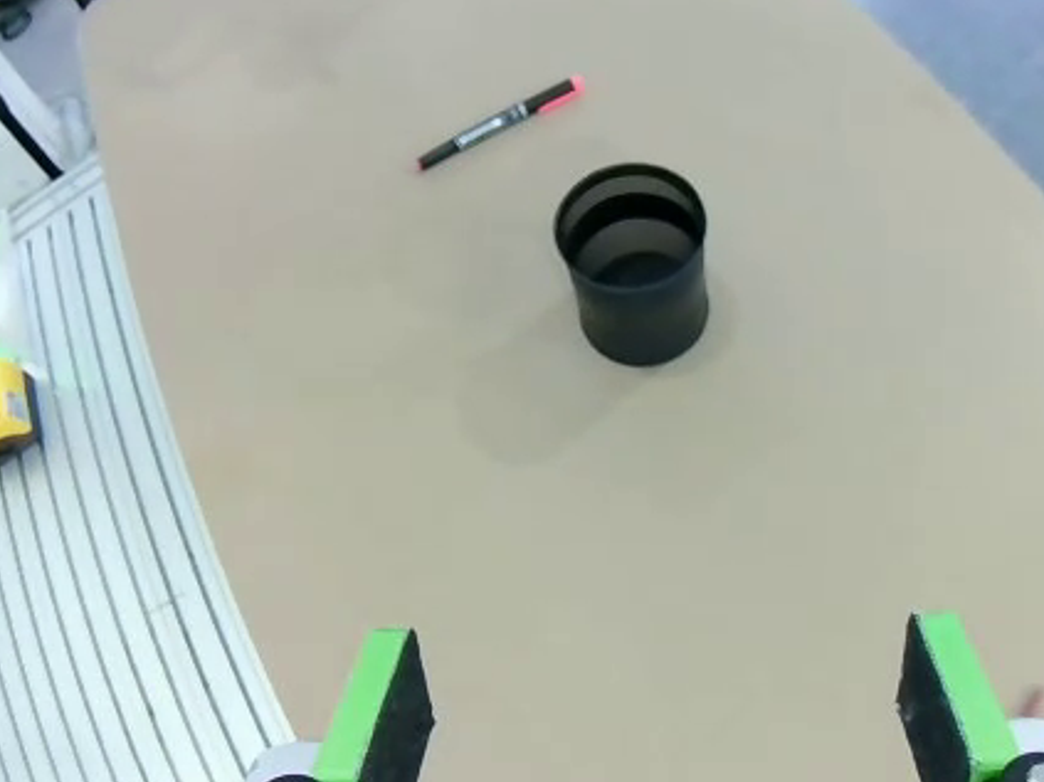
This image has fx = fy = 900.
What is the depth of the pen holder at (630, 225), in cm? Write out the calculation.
Real size ~ 11.8 cm
Edge pixels: (628, 164), (634, 363)
Apparent size = sqrt((634 - 628)**2 + (363 - 164)**2) = 199 px
Depth = focal length * real size / apparent size = 900 * 11.8 / 199 = 53.4 cm
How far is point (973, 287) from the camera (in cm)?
55.6
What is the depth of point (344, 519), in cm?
52.6
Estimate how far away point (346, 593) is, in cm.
50.8
